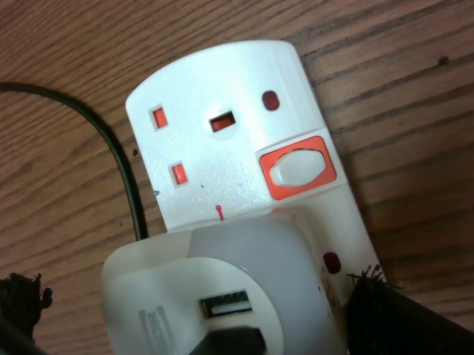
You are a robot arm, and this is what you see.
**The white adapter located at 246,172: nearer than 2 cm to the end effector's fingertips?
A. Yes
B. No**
B

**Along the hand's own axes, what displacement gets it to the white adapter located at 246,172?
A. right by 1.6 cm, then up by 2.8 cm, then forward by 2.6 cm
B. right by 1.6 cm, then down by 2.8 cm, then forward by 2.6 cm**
A

